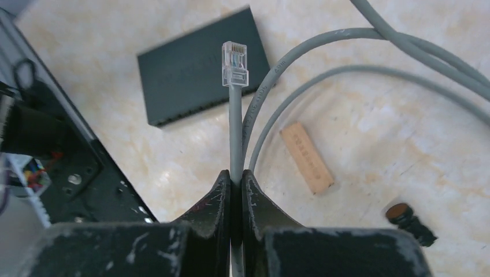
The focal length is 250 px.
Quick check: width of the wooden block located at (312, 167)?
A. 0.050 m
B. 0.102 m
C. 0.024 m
C
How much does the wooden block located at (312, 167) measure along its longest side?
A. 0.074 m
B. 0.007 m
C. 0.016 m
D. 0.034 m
A
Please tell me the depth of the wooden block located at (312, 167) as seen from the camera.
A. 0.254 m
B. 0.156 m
A
